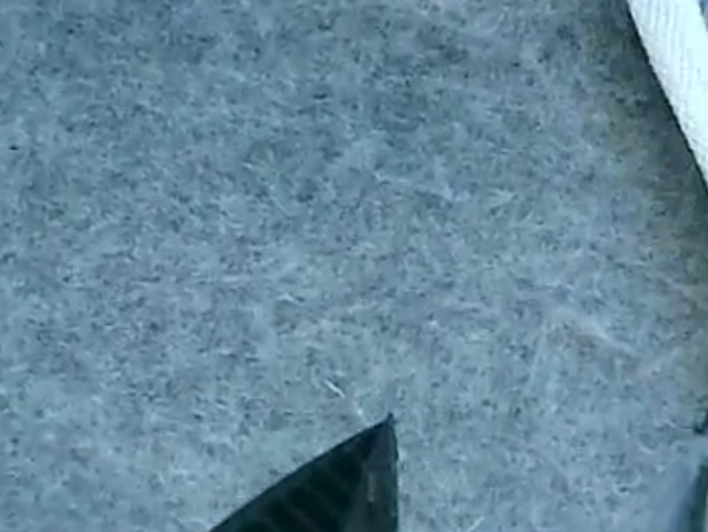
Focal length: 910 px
Estimate the camera's range to point (255, 391). Report lengths in cm. Tell me briefly.
Answer:
Depth: 18.5cm.
10cm — is point (397, 363) closer than that to the camera? (yes/no)
Answer:
no
what is distance of point (263, 156) to the camera
Report lengths in cm. Answer in a sentence.
Answer:
That's 18.4cm.
Is point (581, 427) less than 7.2cm from the camera? (yes/no)
Answer:
no
what depth is point (322, 3) at
Report lengths in cm. Tell me briefly.
Answer:
18.2cm, roughly.
Please report the distance between the lens and point (563, 207). Report lengths in cm. Tell me briefly.
Answer:
Depth: 17.7cm.
Where along the depth axis is point (632, 193), counting from the camera? Report lengths in cm. Tell me briefly.
Answer:
17.6cm or so.
What's the 3D distance point (563, 207) to point (255, 391)? Report lengths in cm. Tell me briefly.
Answer:
Best guess: 7.1cm.
